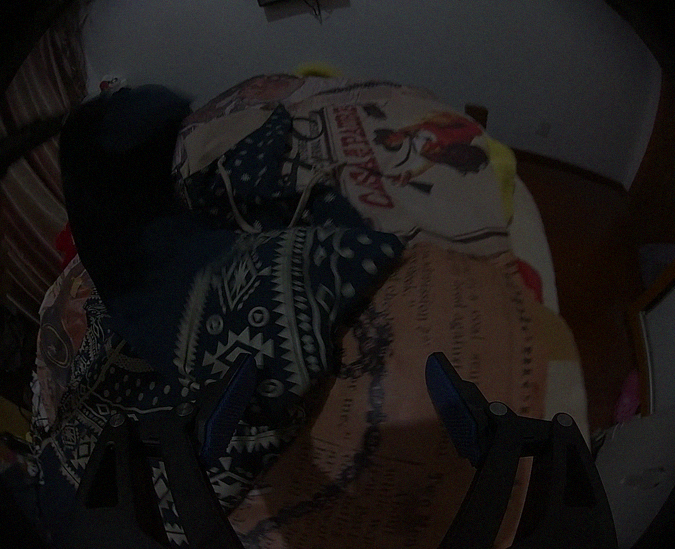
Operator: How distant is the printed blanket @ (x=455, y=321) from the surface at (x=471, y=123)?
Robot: Approximately 34.1cm.
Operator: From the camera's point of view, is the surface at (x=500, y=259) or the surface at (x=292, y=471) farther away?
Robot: The surface at (x=500, y=259).
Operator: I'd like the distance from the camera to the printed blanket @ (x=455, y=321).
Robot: Approximately 14.5cm.
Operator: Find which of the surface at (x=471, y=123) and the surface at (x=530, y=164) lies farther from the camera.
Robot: The surface at (x=530, y=164).
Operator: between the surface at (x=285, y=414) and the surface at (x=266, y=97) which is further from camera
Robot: The surface at (x=266, y=97).
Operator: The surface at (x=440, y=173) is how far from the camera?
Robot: Approximately 26.6cm.
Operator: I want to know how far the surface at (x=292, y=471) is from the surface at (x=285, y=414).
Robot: Approximately 4.1cm.
